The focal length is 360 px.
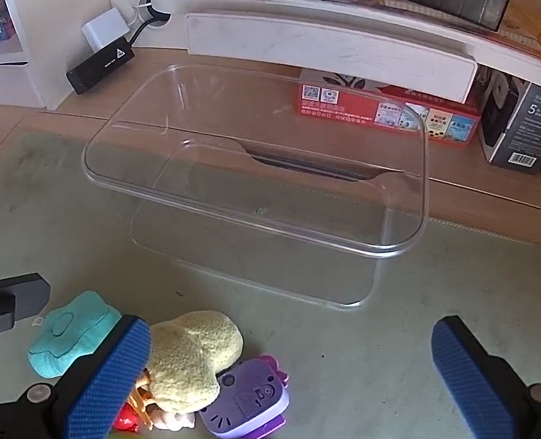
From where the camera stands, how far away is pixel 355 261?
28.8 cm

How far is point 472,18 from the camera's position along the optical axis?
0.713 feet

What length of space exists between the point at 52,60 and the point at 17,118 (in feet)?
0.343

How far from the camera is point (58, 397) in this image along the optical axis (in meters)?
0.066

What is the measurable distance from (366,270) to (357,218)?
2.06 inches

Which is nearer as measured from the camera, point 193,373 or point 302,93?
point 193,373

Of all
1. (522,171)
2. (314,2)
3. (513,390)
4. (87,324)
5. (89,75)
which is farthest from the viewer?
(89,75)

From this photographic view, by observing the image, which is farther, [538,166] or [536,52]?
[538,166]

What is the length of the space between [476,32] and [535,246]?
0.222m

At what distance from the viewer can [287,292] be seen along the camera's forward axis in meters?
0.273

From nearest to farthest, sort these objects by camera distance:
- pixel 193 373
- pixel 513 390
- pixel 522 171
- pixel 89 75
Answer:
1. pixel 513 390
2. pixel 193 373
3. pixel 522 171
4. pixel 89 75

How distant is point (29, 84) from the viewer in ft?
1.289

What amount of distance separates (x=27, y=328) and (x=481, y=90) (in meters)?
0.560

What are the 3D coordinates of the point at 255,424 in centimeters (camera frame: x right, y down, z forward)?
(-1.1, 12.5, 19.4)

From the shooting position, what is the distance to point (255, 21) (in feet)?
0.810

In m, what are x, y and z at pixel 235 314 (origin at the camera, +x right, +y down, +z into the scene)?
(-0.026, 0.071, 0.263)

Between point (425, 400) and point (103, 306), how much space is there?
0.235 meters

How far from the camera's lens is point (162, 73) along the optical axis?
0.292 m

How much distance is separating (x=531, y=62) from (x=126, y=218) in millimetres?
377

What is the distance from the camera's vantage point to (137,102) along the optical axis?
0.896 feet

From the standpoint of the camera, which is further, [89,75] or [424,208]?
[89,75]

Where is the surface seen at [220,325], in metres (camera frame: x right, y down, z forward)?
(-0.032, 0.067, 0.221)

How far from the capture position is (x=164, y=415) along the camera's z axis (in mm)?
200
